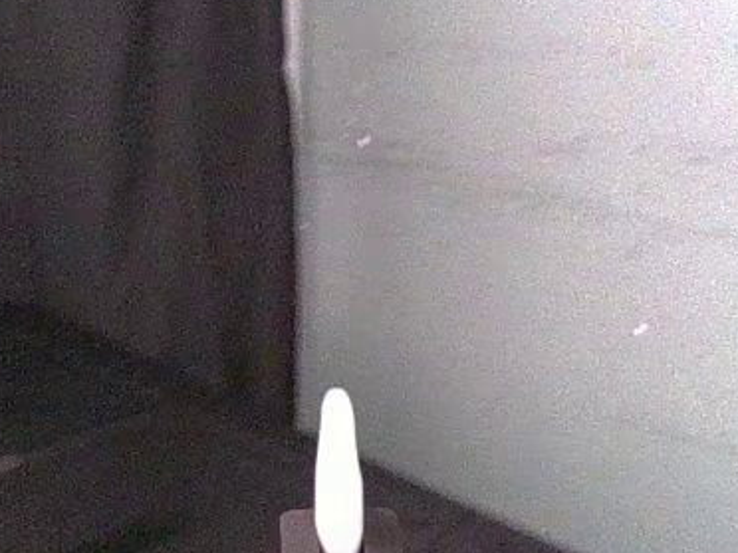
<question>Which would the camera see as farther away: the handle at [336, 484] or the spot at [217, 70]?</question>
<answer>spot at [217, 70]</answer>
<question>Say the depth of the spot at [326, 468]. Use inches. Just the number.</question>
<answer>6.0</answer>
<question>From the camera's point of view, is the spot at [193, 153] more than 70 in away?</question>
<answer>no</answer>
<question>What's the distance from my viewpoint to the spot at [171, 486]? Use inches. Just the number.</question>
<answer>20.6</answer>
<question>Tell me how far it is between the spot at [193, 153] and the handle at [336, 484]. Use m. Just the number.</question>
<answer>0.791</answer>
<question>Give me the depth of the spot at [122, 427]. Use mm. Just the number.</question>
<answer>597</answer>
